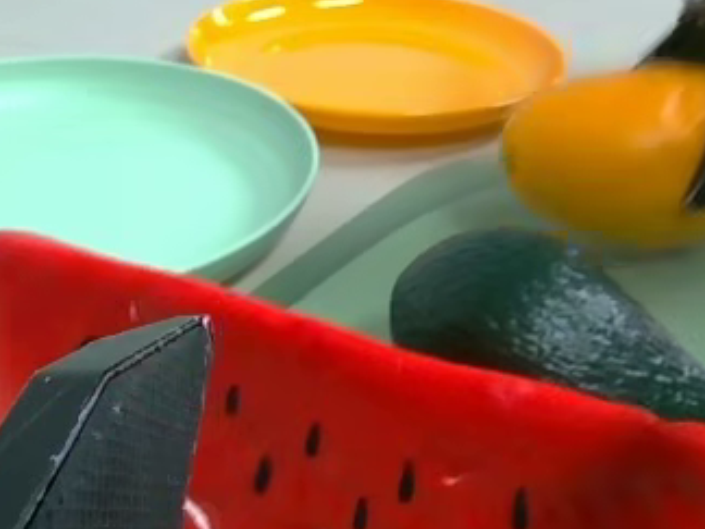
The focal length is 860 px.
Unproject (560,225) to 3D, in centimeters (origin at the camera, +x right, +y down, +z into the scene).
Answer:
(7.4, -1.4, 30.1)

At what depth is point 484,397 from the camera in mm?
129

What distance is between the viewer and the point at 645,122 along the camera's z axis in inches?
10.55

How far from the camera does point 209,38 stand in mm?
463

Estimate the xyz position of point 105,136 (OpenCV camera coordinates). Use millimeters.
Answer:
(-104, -55, 375)

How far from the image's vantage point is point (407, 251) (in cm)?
30.2

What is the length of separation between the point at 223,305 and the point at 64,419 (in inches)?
2.87

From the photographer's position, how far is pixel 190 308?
0.479ft

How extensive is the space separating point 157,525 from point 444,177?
0.931 ft

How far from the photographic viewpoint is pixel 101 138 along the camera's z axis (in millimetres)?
373

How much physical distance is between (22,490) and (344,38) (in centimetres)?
46.5

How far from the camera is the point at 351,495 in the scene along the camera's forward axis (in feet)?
0.456

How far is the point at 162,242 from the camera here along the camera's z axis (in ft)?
0.999

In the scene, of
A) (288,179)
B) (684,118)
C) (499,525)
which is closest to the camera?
(499,525)

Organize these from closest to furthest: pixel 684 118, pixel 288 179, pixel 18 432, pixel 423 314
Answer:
pixel 18 432, pixel 423 314, pixel 684 118, pixel 288 179

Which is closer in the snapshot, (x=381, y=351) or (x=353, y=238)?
(x=381, y=351)

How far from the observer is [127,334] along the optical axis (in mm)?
93

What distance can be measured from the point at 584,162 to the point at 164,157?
17.4cm

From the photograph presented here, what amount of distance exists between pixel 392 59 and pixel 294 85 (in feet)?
0.231

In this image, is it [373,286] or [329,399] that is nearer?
[329,399]

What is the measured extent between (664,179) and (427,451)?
16.8 centimetres

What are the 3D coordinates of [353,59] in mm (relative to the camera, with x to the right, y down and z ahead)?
(1, -112, 474)

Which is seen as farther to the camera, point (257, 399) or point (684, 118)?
point (684, 118)
